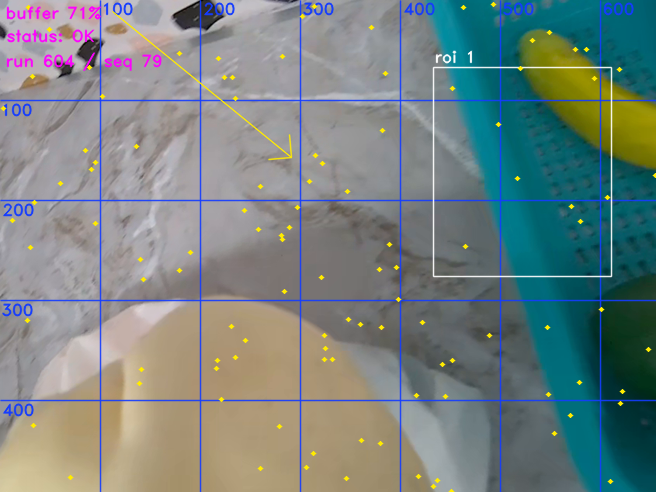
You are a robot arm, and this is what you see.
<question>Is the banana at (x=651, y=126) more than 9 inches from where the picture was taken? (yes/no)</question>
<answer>yes</answer>
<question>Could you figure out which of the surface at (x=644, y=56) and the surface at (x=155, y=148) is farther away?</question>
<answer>the surface at (x=155, y=148)</answer>
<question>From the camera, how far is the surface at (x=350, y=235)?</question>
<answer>16.0 inches</answer>
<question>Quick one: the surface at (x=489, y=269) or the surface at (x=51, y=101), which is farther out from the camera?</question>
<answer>the surface at (x=51, y=101)</answer>
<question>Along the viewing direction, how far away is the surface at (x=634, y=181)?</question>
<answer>14.2 inches</answer>
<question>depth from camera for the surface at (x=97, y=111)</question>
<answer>21.6 inches</answer>
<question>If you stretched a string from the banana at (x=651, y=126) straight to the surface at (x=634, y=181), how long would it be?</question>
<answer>1.4 inches</answer>
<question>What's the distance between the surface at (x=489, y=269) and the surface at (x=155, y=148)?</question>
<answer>12.8 inches</answer>
